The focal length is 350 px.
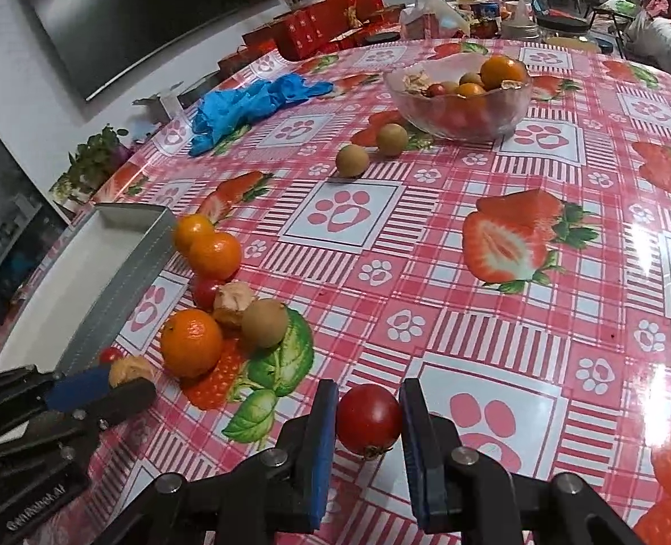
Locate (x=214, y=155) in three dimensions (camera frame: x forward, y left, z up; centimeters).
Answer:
(40.6, 15.3, 14.8)

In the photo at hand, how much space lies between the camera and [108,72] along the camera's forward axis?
4.376 ft

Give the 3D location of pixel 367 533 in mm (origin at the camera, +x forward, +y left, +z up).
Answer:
(111, -11, -104)

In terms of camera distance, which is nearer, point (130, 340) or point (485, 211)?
point (485, 211)

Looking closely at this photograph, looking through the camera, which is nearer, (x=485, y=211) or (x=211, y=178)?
(x=485, y=211)

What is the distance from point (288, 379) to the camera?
171 mm

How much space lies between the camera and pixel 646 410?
9.7cm

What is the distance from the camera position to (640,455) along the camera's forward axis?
8.7 cm

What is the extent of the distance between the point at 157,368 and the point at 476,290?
0.204 m

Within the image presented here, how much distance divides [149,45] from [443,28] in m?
1.751

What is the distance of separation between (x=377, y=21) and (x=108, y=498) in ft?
9.359

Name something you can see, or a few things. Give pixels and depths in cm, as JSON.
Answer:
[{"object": "red cherry tomato", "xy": [370, 419], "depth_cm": 9.7}]

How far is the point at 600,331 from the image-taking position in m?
0.130

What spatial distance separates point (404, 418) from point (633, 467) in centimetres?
10.7

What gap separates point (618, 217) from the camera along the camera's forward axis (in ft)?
0.538

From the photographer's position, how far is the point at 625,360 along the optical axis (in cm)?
11.5

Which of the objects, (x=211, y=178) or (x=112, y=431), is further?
(x=211, y=178)

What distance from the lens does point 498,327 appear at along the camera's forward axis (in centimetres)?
15.0
